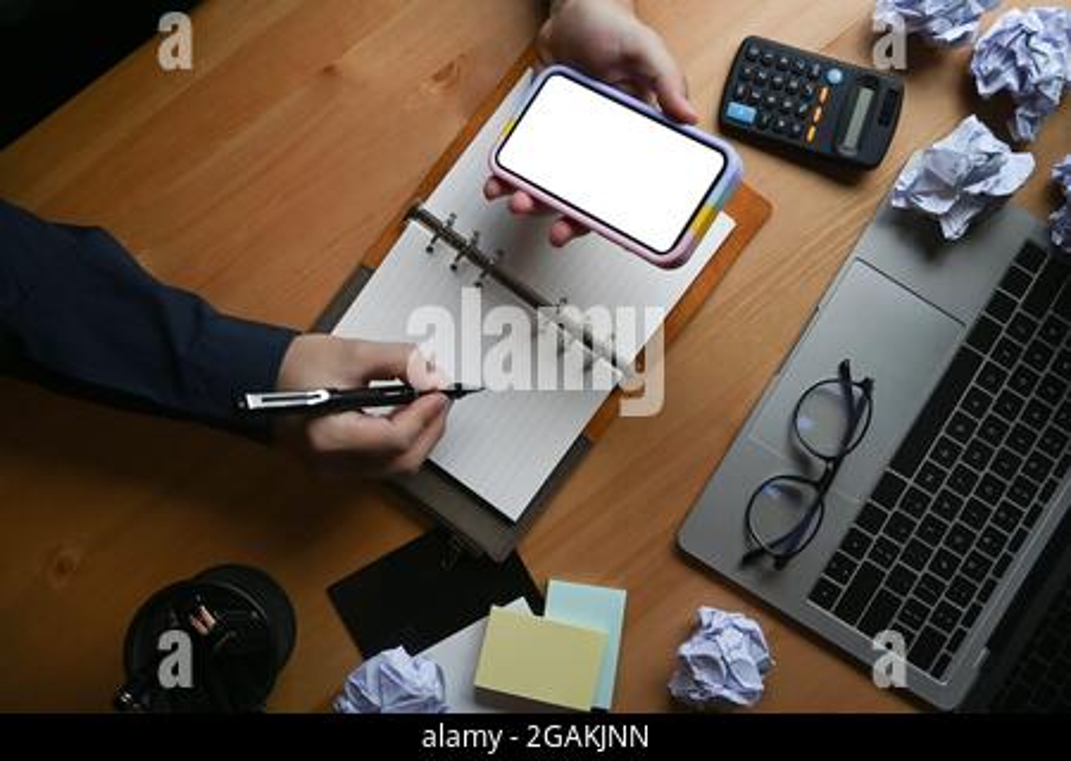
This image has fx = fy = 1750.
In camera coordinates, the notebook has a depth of 109.8 centimetres.
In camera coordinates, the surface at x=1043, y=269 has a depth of 108.2 centimetres.
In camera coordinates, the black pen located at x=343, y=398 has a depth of 102.4 centimetres.
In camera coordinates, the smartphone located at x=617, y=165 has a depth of 103.9 centimetres.
